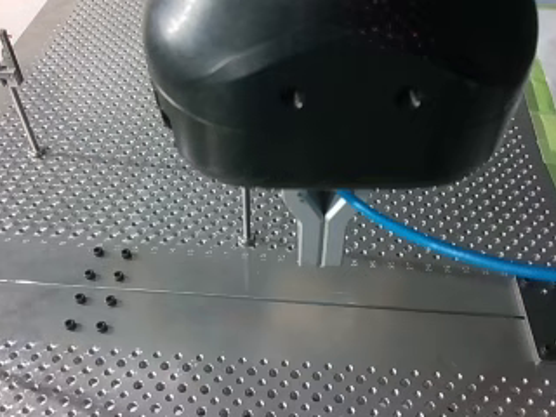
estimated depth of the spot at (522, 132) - 735 mm.
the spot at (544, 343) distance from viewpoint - 506 mm.
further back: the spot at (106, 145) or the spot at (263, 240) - The spot at (106, 145).
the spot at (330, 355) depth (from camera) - 498 mm.
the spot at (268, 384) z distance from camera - 476 mm.
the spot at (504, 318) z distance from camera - 529 mm.
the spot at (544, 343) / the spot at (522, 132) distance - 337 mm.
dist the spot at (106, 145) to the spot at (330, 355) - 407 mm.
